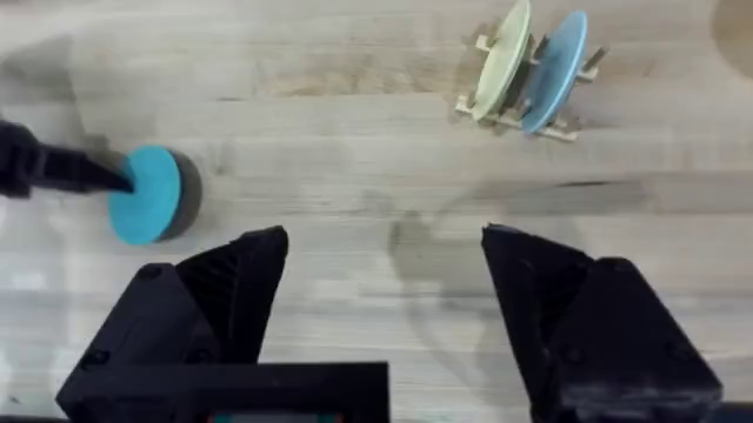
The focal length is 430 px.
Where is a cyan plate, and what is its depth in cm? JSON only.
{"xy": [145, 209], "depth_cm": 49.7}
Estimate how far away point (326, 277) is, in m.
0.483
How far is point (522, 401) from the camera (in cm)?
45.0
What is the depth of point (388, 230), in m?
0.476
